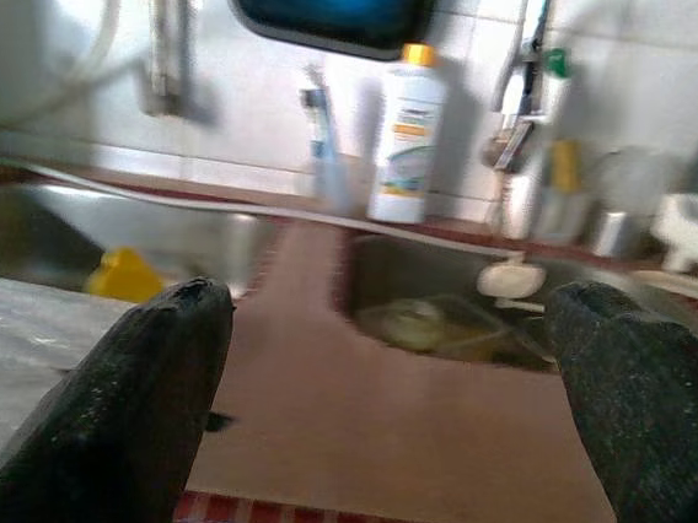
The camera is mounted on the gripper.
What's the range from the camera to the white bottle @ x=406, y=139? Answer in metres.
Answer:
Its depth is about 0.622 metres.
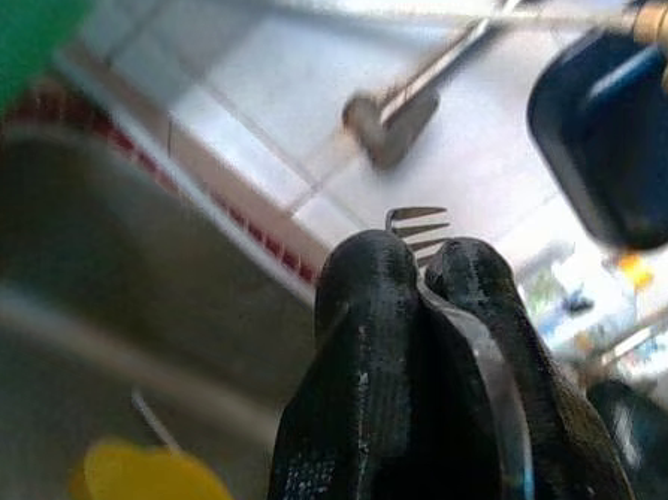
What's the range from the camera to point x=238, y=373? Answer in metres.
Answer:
Its depth is about 0.505 metres.
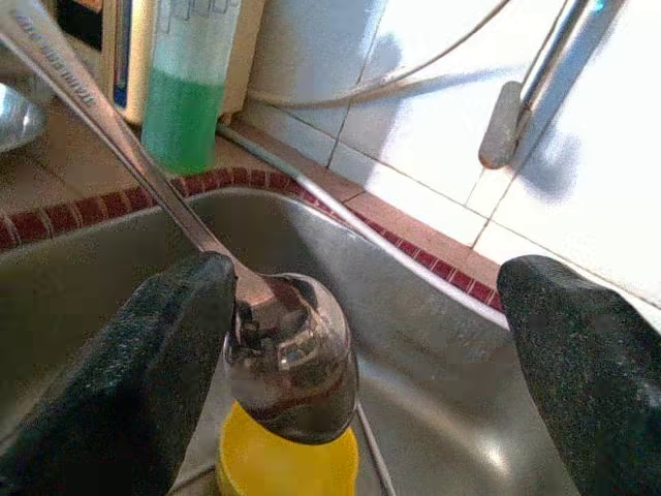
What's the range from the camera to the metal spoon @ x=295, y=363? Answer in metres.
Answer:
Its depth is about 0.118 metres.
